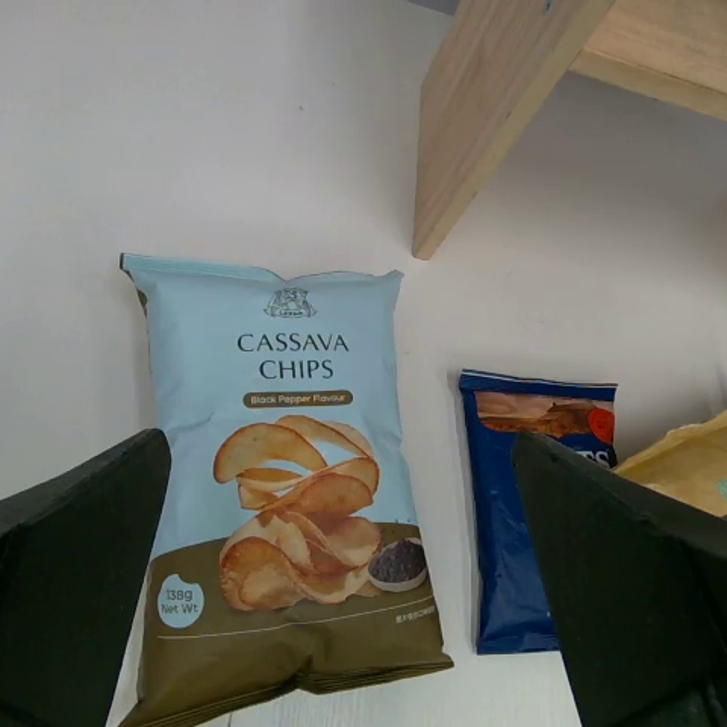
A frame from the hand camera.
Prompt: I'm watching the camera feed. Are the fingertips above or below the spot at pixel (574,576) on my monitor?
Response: above

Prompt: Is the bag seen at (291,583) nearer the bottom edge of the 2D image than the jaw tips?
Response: yes

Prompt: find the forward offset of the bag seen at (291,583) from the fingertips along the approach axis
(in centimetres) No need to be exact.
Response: 3

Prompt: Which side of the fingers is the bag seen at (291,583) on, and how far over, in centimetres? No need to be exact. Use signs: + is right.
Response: -3

